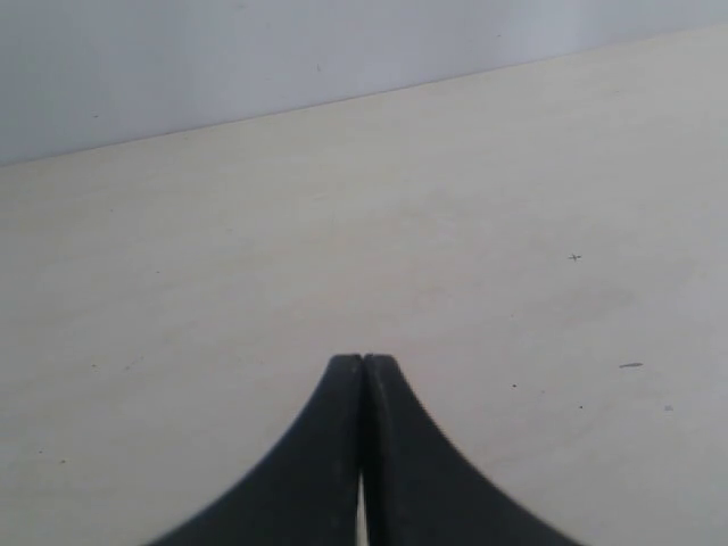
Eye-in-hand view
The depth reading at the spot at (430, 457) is 7.8 cm.
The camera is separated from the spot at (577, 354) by 34.7 cm.
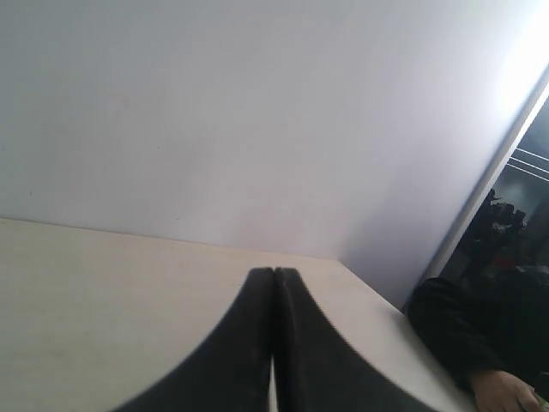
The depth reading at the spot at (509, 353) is 78.4 cm.
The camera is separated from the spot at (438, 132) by 109.6 cm.
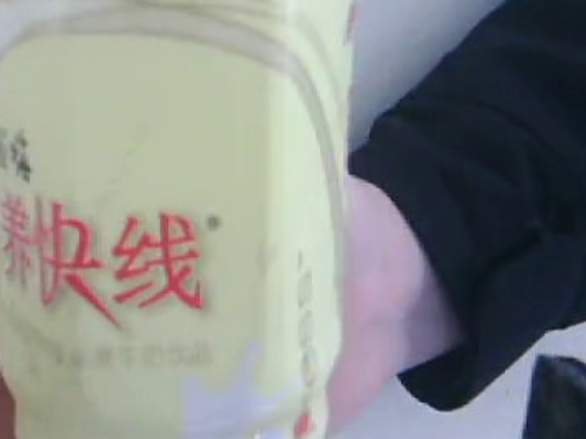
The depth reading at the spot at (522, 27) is 28.6 cm.
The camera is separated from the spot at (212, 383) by 9.7 cm.
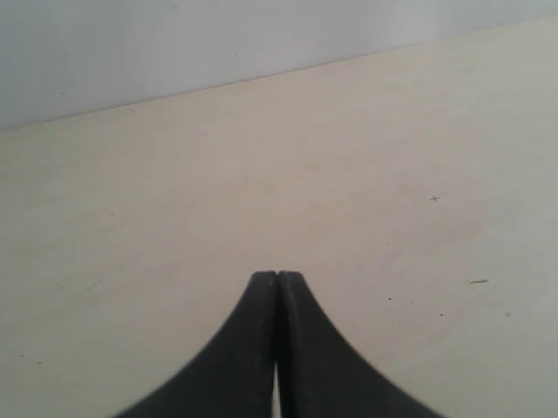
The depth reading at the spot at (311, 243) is 38.8 cm.
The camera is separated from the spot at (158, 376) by 29.9 cm.
